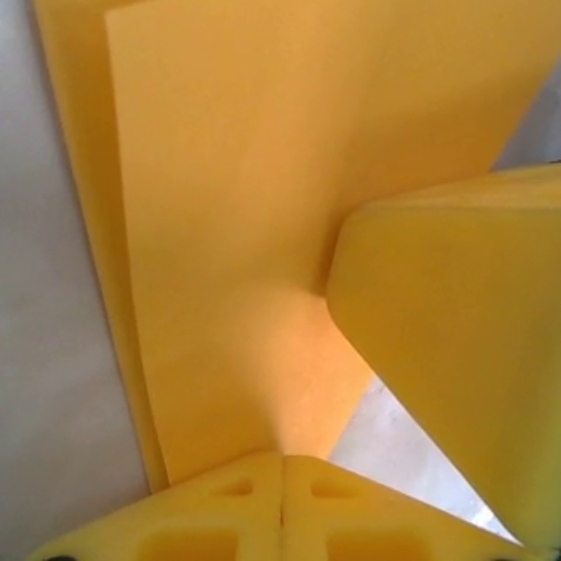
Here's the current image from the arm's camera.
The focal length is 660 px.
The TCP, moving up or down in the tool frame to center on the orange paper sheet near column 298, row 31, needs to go 0.06 m up.
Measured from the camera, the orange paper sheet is 0.07 m away.
